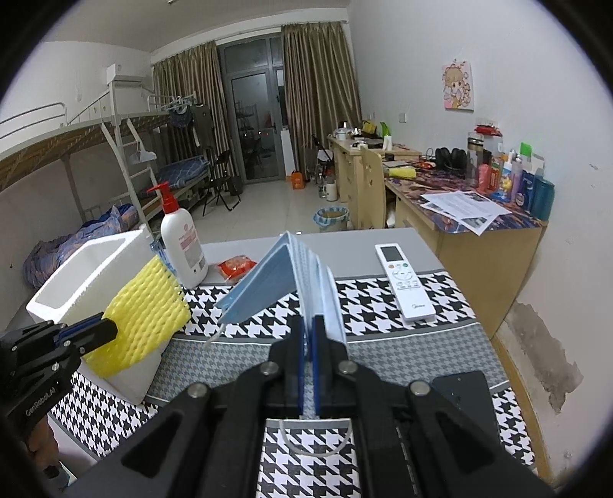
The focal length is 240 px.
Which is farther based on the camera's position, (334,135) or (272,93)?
(272,93)

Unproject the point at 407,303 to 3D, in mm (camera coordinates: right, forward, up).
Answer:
(139, 304, -60)

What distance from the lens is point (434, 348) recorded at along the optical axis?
10.09 inches

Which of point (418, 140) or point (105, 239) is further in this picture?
point (418, 140)

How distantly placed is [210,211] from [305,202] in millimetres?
1326

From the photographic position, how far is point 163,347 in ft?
0.926

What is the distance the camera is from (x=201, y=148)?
3078 millimetres

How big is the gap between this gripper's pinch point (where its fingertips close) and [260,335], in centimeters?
20.3

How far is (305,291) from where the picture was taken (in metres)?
0.133

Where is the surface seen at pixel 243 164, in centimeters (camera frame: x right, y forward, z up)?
(-110.1, 375.2, 168.0)

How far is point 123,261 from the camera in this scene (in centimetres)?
21.6

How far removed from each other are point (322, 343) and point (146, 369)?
0.282 m

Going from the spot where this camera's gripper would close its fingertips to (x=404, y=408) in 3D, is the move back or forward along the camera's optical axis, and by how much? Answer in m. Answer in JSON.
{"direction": "back", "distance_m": 0.068}

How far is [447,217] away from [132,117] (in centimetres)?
260.4

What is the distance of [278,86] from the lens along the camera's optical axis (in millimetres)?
3001

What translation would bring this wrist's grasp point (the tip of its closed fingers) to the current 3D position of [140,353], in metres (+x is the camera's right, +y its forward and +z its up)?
(-0.132, 0.011, -0.036)

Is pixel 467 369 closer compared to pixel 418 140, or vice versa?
pixel 467 369

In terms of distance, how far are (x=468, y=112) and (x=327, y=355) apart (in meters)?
1.425

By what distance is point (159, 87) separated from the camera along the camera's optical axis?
103.00 inches

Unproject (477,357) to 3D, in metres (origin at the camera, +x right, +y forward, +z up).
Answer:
(0.220, 0.226, -0.125)

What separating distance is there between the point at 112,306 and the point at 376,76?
3.049 metres

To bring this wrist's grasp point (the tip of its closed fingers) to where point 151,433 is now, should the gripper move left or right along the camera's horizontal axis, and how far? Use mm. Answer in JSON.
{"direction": "left", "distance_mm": 46}

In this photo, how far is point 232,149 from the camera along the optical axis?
11.519 feet

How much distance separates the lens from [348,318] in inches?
12.65

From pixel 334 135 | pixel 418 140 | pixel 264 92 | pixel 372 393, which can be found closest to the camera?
pixel 372 393

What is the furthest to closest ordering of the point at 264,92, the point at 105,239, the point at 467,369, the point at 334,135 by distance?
the point at 264,92, the point at 334,135, the point at 105,239, the point at 467,369

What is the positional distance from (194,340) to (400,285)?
1.051ft
